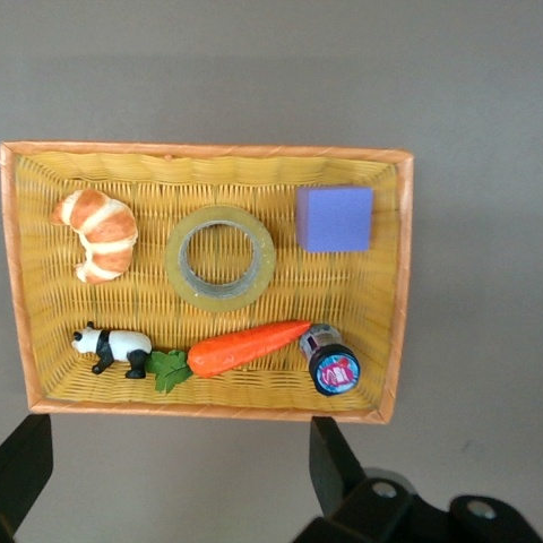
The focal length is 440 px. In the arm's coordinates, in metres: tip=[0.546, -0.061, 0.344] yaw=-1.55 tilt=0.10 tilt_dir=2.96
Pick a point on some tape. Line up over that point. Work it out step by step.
Tape: pixel (229, 296)
Spot straight below the gripper: (205, 275)
Gap right in the picture ~ 0.026 m
Gap up in the picture ~ -0.015 m
Picture right, in the arm's axes = (cos(yaw), sin(yaw)) = (cos(-1.55), sin(-1.55)) = (0.021, -1.000)
Picture up, in the arm's axes = (-sin(yaw), cos(yaw)) = (1.000, 0.021)
Move = gap right * picture right + gap up * picture up = 0.026 * (0.021, -1.000) + (-0.015) * (1.000, 0.021) = (-0.014, -0.026) m
Goal = tip + move = (0.546, -0.061) + (-0.014, -0.026) = (0.532, -0.087) m
Distance to move = sqrt((-0.014)**2 + (-0.026)**2) = 0.030 m
Lined up already (within 0.02 m)? 0.030 >= 0.02, so no
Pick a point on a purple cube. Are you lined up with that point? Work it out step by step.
Purple cube: pixel (332, 214)
Spot straight below the gripper: (205, 275)
Gap right in the picture ~ 0.123 m
Gap up in the picture ~ 0.070 m
Picture right, in the arm's axes = (cos(yaw), sin(yaw)) = (cos(-1.55), sin(-1.55)) = (0.021, -1.000)
Picture up, in the arm's axes = (-sin(yaw), cos(yaw)) = (1.000, 0.021)
Move = gap right * picture right + gap up * picture up = 0.123 * (0.021, -1.000) + 0.070 * (1.000, 0.021) = (0.073, -0.122) m
Goal = tip + move = (0.546, -0.061) + (0.073, -0.122) = (0.619, -0.183) m
Distance to move = sqrt(0.073**2 + (-0.122)**2) = 0.142 m
Lined up (within 0.02 m)? 0.142 >= 0.02, so no
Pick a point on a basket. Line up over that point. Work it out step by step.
Basket: pixel (352, 291)
Spot straight below the gripper: (205, 275)
Gap right in the picture ~ 0.166 m
Gap up in the picture ~ -0.019 m
Picture right, in the arm's axes = (cos(yaw), sin(yaw)) = (cos(-1.55), sin(-1.55)) = (0.021, -1.000)
Picture up, in the arm's axes = (-sin(yaw), cos(yaw)) = (1.000, 0.021)
Move = gap right * picture right + gap up * picture up = 0.166 * (0.021, -1.000) + (-0.019) * (1.000, 0.021) = (-0.016, -0.166) m
Goal = tip + move = (0.546, -0.061) + (-0.016, -0.166) = (0.530, -0.227) m
Distance to move = sqrt((-0.016)**2 + (-0.166)**2) = 0.167 m
Lined up already (within 0.02 m)? 0.167 >= 0.02, so no
